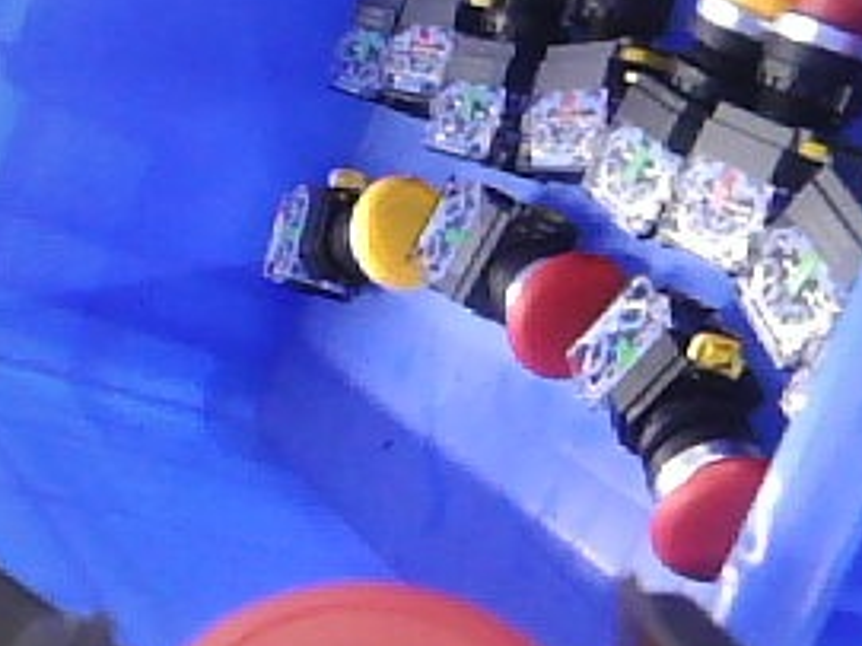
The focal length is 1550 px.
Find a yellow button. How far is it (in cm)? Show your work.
Position in the image: (389, 217)
Edge pixels: (381, 283), (401, 177)
Size in the image = sqrt((401 - 381)**2 + (283 - 177)**2) = 108 px
Physical size ~ 3.5 cm
Distance = focal length * physical size / size in the image = 1550 * 3.5 / 108 = 50.2 cm
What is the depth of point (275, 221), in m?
0.565
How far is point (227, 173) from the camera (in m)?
0.556
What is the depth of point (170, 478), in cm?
50.0
